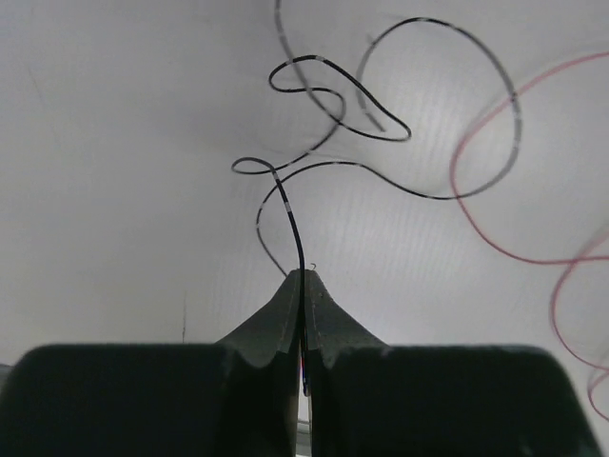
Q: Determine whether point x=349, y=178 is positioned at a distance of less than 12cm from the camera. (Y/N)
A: N
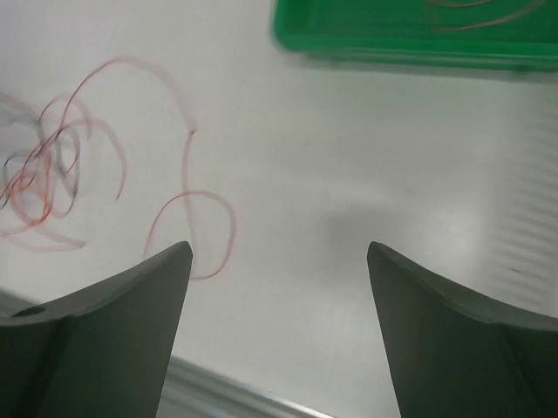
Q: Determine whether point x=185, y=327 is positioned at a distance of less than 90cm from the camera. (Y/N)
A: Y
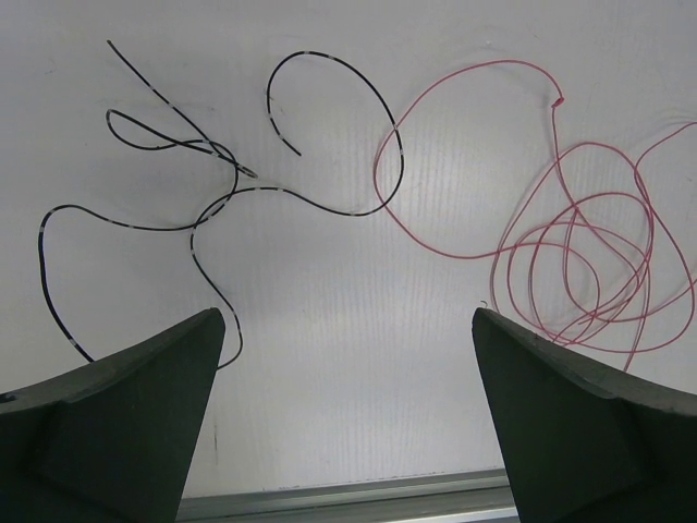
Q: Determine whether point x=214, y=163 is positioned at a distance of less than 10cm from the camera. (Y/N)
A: N
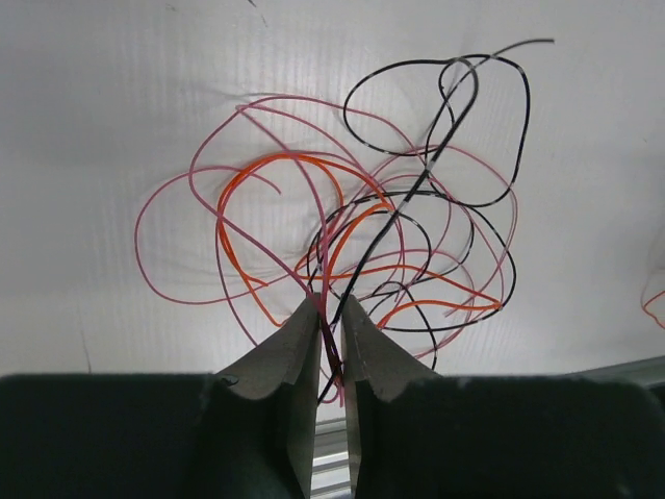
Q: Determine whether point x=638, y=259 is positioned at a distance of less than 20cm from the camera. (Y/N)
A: N
